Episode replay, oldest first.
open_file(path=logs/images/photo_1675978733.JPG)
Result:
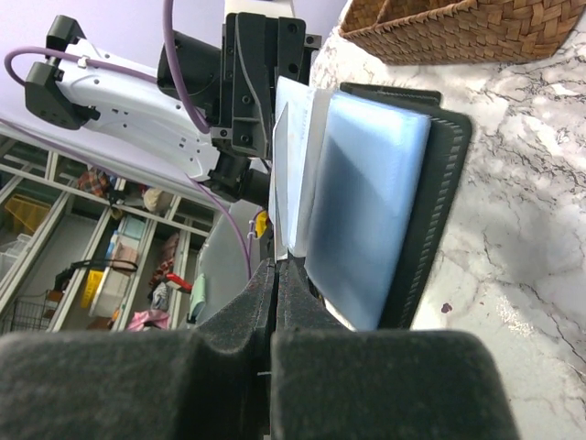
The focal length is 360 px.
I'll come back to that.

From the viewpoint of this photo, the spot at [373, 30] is 36.4 cm away.
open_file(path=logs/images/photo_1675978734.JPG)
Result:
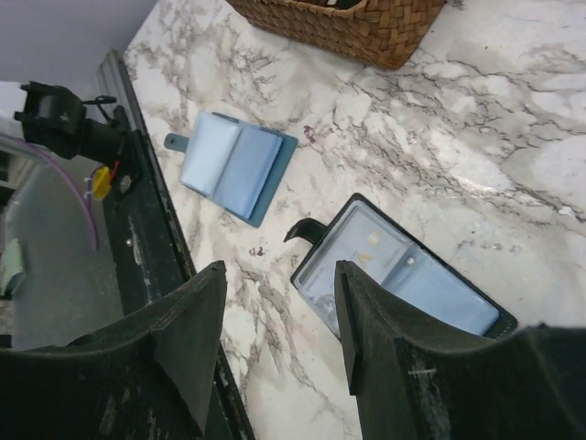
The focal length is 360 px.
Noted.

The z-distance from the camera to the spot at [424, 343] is 6.6 cm.
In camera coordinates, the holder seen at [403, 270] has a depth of 27.5 cm.
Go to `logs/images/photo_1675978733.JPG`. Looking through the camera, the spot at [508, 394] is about 21.3 cm away.
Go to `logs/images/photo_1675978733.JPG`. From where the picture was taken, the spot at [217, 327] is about 8.1 cm away.
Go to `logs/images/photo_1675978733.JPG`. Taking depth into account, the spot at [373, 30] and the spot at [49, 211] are 279.8 cm apart.
